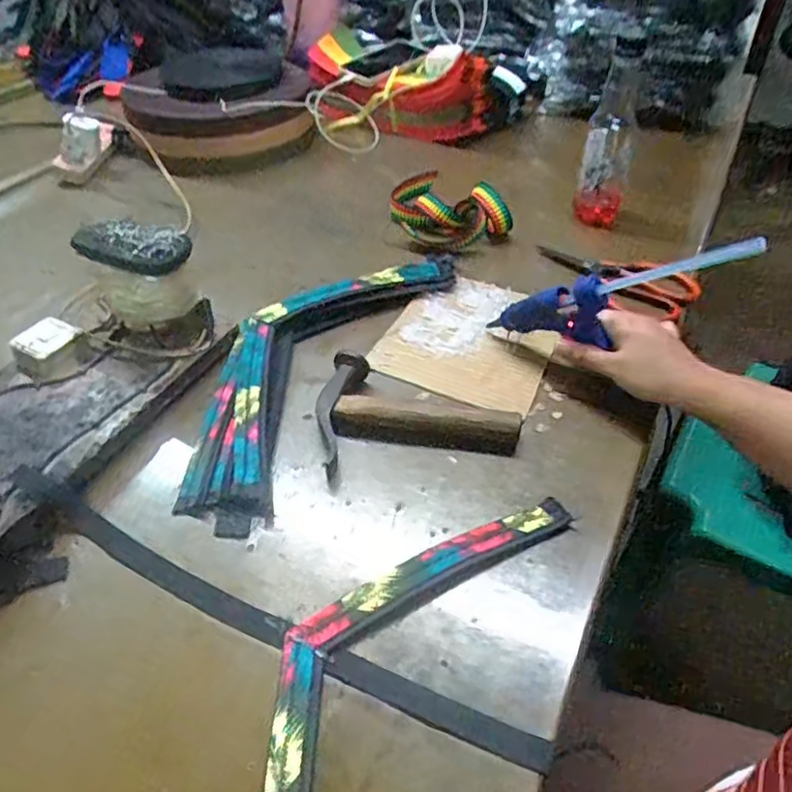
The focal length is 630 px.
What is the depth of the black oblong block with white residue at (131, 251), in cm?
52.8
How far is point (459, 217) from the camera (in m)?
0.73
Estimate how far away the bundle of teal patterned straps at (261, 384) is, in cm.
59.2
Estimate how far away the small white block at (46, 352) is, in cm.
55.3
